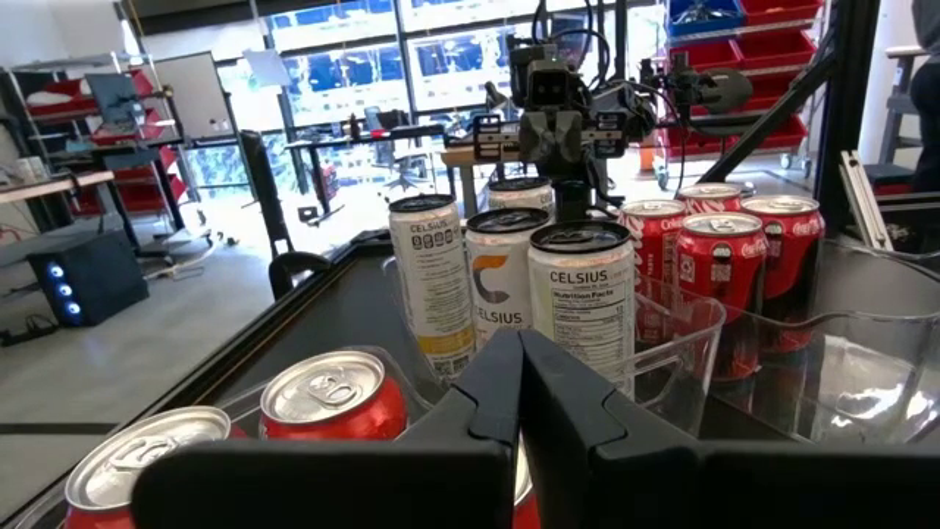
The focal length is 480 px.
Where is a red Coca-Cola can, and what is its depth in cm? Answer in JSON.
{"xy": [334, 398], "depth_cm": 23.0}
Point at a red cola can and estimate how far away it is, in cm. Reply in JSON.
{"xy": [723, 241], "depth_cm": 35.5}
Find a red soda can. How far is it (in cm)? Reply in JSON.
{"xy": [99, 485], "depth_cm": 18.2}
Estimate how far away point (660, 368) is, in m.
0.35
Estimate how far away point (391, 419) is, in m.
0.24
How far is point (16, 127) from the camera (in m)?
3.31
